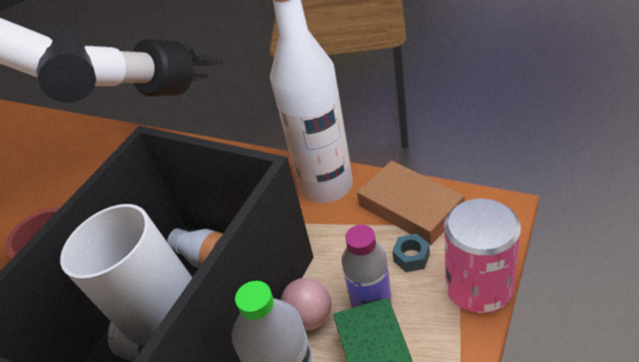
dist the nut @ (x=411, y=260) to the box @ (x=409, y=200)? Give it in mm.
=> 87mm
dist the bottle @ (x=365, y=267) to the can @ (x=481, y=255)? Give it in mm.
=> 114mm
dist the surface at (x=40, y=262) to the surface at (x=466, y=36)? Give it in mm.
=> 2350mm
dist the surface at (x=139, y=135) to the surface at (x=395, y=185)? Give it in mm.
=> 320mm
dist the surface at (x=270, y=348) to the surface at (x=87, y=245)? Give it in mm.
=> 212mm
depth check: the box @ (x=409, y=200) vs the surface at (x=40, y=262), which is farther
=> the box @ (x=409, y=200)
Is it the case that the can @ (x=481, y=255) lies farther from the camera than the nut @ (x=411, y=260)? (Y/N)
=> N
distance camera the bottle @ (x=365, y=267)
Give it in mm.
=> 611mm
